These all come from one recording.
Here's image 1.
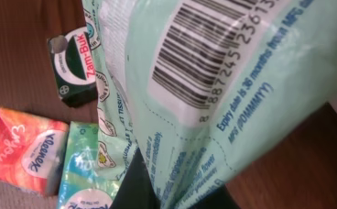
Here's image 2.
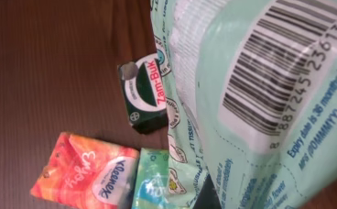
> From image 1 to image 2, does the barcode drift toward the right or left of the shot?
Right.
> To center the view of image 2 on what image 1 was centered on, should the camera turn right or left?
Right.
